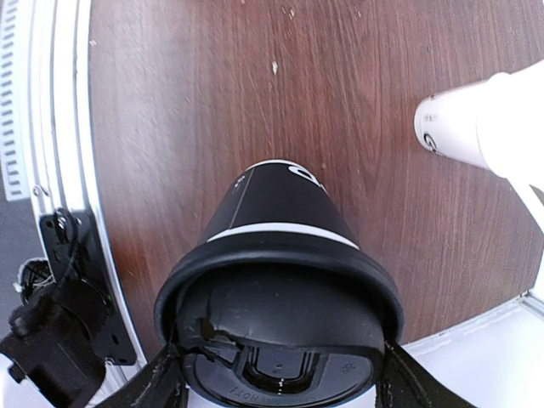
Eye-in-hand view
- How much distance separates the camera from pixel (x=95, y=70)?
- 22.1 centimeters
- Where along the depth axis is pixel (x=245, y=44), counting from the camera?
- 24.1 centimeters
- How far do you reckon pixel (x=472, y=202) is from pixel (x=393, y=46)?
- 22.5 centimeters
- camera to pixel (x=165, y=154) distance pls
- 25.3 centimeters
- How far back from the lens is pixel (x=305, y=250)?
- 7.3 centimeters
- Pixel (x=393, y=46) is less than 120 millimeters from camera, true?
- No
